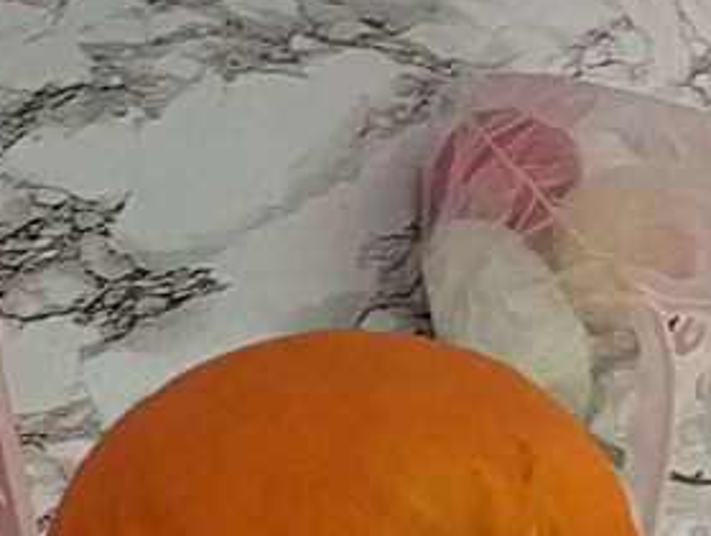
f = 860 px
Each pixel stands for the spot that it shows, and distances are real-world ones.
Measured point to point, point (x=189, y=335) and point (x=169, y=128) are 9.3 cm apart.
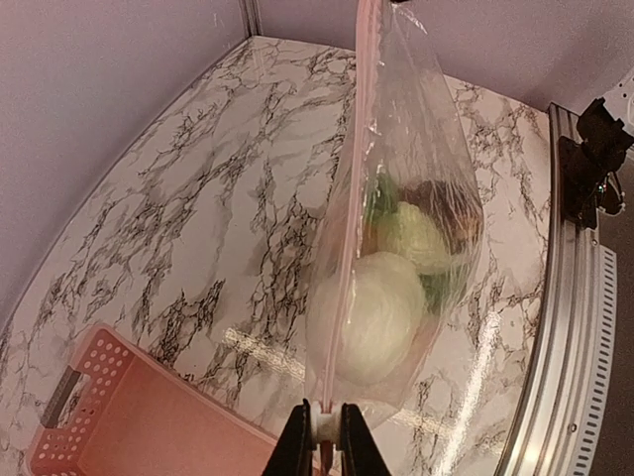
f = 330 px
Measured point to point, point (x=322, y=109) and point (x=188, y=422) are 50.6 cm apart.
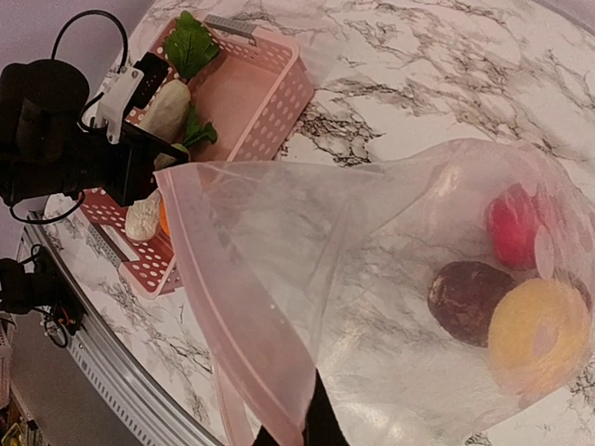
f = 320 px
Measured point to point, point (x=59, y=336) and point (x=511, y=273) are 71.5 cm apart.
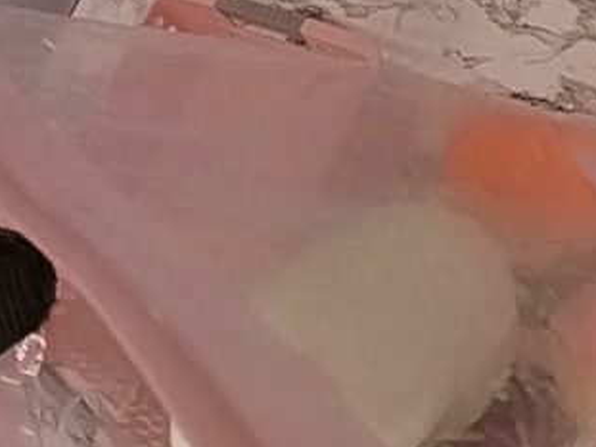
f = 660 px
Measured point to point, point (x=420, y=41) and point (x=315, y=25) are 9.8 cm apart.
